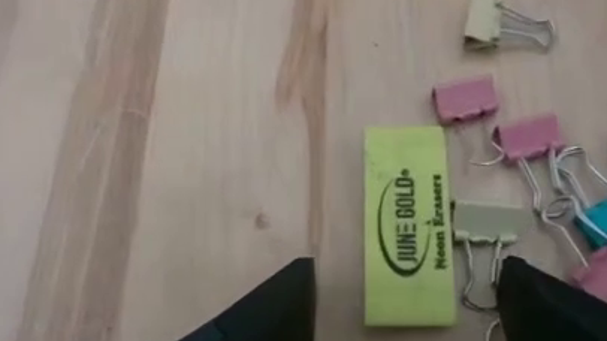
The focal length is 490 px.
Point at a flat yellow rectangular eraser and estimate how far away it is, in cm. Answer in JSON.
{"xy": [408, 244], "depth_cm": 11.4}
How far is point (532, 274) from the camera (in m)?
0.095
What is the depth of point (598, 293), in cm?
10.9
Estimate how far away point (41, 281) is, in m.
0.119
